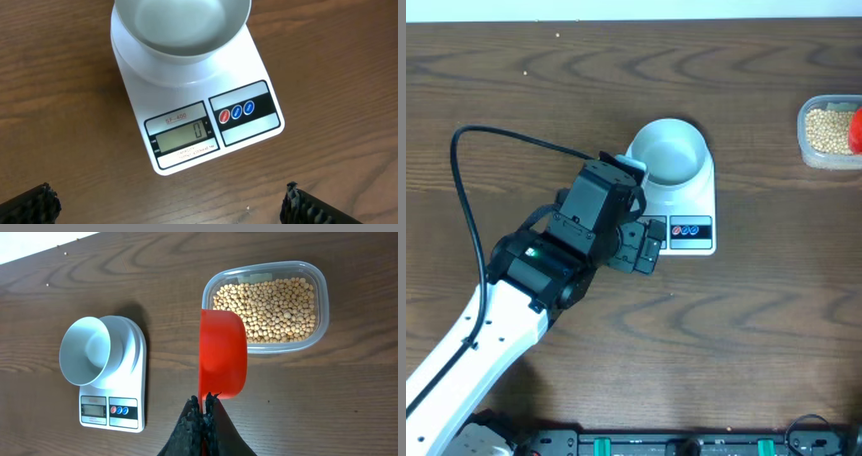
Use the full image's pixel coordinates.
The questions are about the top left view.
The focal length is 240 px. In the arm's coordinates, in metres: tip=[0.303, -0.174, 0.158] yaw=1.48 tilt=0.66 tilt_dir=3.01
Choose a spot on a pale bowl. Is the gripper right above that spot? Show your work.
Pale bowl: at (182, 22)
Where the gripper would land: (164, 180)
Offset right in the image ≈ 0.015 m
Offset up in the image ≈ 0.163 m
Image right, in the arm's axes = (cos(yaw), sin(yaw)) = (cos(1.48), sin(1.48)) = (0.091, 0.996)
Image up, in the arm's axes = (-sin(yaw), cos(yaw)) = (-0.996, 0.091)
Move = offset right × image right + offset up × image up = 0.015 × (0.091, 0.996) + 0.163 × (-0.996, 0.091) = (-0.161, 0.030) m
New position = tip + move = (0.303, -0.174) + (-0.161, 0.030) = (0.142, -0.144) m
Distance to move = √((-0.161)² + 0.030²) = 0.164 m
Lined up (within 0.02 m)? 0.164 ≥ 0.02, so no
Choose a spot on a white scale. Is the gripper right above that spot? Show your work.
White scale: at (236, 72)
Where the gripper would land: (164, 180)
Offset right in the image ≈ 0.076 m
Offset up in the image ≈ 0.117 m
Image right, in the arm's axes = (cos(yaw), sin(yaw)) = (cos(1.48), sin(1.48)) = (0.091, 0.996)
Image up, in the arm's axes = (-sin(yaw), cos(yaw)) = (-0.996, 0.091)
Move = offset right × image right + offset up × image up = 0.076 × (0.091, 0.996) + 0.117 × (-0.996, 0.091) = (-0.110, 0.086) m
New position = tip + move = (0.303, -0.174) + (-0.110, 0.086) = (0.193, -0.088) m
Distance to move = √((-0.110)² + 0.086²) = 0.140 m
Lined up (within 0.02 m)? 0.140 ≥ 0.02, so no
